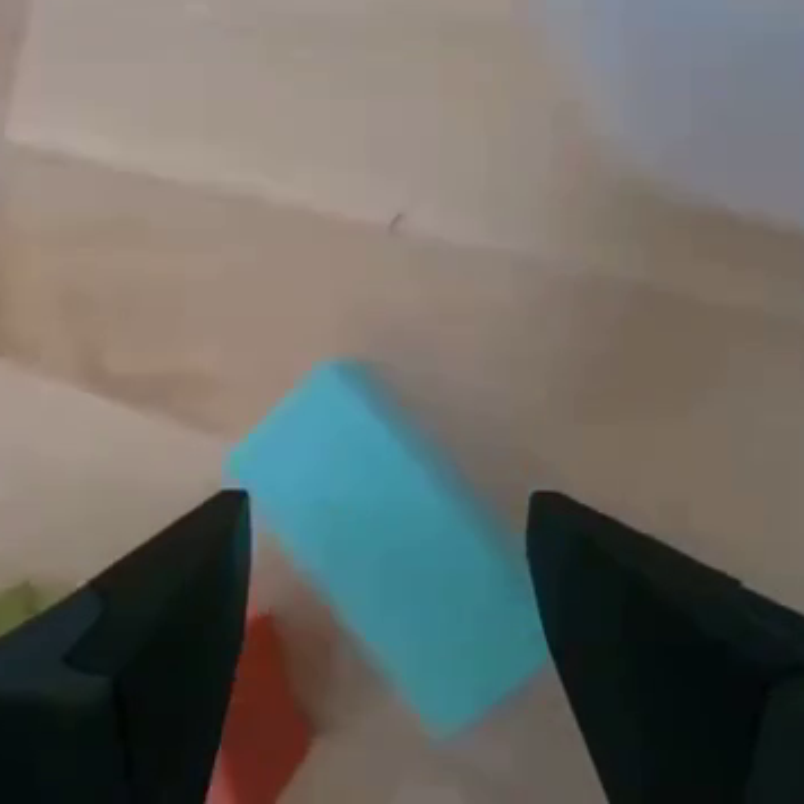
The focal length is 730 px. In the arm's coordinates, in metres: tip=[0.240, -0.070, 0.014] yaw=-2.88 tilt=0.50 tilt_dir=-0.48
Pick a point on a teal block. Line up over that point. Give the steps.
Teal block: at (389, 574)
Where the gripper would land: (422, 499)
Gap right in the picture ~ -0.006 m
Gap up in the picture ~ -0.013 m
Picture right, in the arm's axes = (cos(yaw), sin(yaw)) = (cos(-2.88), sin(-2.88)) = (-0.966, -0.259)
Picture up, in the arm's axes = (-sin(yaw), cos(yaw)) = (0.259, -0.966)
Move = gap right * picture right + gap up * picture up = -0.006 * (-0.966, -0.259) + (-0.013) * (0.259, -0.966) = (0.002, 0.014) m
Target = tip + move = (0.240, -0.070) + (0.002, 0.014) = (0.242, -0.056) m
Distance to move = sqrt(0.002**2 + 0.014**2) = 0.014 m
Lined up already (within 0.02 m)? 0.014 < 0.02, so yes
